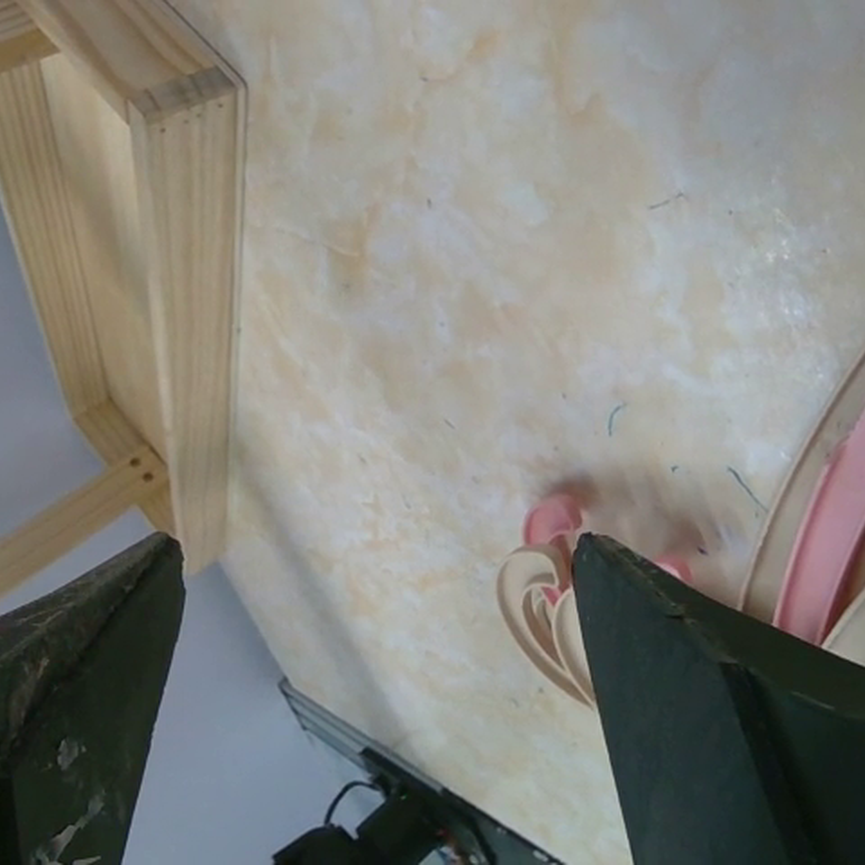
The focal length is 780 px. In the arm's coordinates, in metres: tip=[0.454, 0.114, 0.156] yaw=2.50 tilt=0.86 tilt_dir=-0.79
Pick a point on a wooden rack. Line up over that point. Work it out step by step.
Wooden rack: at (103, 91)
Spot straight below the gripper: (760, 293)
Error right in the picture ≈ -0.281 m
Error up in the picture ≈ -0.009 m, ignoring height (the point only appears above the landing spot because of the viewpoint)
Picture right, in the arm's axes = (cos(yaw), sin(yaw)) = (cos(2.50), sin(2.50)) = (-0.801, 0.598)
Picture up, in the arm's axes = (-sin(yaw), cos(yaw)) = (-0.598, -0.801)
Move = error right * picture right + error up * picture up = -0.281 * (-0.801, 0.598) + (-0.009) * (-0.598, -0.801) = (0.230, -0.161) m
Target = tip + move = (0.454, 0.114) + (0.230, -0.161) = (0.684, -0.047) m
Length of the move = sqrt(0.230^2 + (-0.161)^2) = 0.281 m
Lined up already (within 0.02 m)? 0.281 >= 0.02, so no
